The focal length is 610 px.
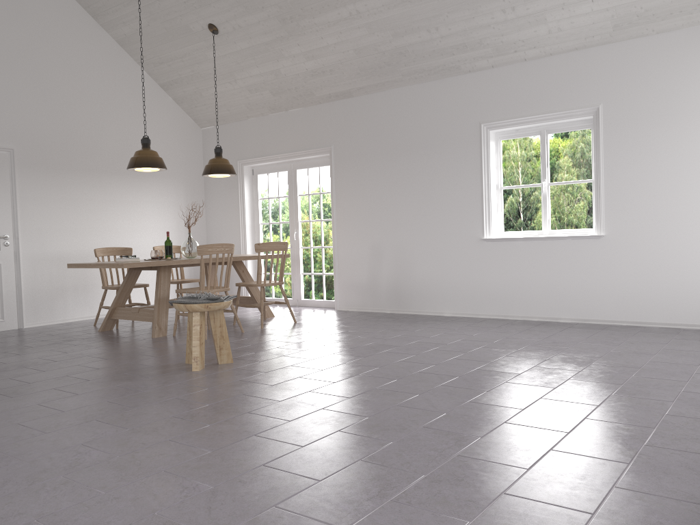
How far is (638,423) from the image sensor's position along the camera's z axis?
9.19 ft

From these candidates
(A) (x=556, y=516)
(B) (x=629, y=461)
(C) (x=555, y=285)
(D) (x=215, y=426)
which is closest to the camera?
(A) (x=556, y=516)

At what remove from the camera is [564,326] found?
577 cm

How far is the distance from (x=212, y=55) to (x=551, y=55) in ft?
13.4

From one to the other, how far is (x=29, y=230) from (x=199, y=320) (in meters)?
3.90

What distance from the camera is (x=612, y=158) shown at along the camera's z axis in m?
5.70

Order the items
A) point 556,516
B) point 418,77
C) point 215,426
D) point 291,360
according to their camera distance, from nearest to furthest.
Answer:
point 556,516
point 215,426
point 291,360
point 418,77

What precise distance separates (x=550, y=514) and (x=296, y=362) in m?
2.75

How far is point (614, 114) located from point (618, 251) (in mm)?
1280

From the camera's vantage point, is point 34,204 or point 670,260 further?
point 34,204

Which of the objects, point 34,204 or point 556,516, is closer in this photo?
point 556,516

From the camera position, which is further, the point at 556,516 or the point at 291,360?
the point at 291,360

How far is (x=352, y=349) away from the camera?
493cm

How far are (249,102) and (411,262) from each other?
3.19 m

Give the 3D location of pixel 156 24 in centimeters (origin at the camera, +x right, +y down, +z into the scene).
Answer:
(-237, -292, 745)

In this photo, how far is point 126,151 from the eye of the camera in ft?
26.6

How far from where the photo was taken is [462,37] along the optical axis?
20.2 feet

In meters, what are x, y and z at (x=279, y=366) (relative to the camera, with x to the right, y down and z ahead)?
(-0.51, 0.75, 4.36)

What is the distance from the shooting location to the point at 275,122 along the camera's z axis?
8.22 meters

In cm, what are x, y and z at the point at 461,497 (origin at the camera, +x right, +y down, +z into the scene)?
(38, 80, 207)

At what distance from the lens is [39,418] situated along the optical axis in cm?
324

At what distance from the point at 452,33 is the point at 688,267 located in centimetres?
317

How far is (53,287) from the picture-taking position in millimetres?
7302
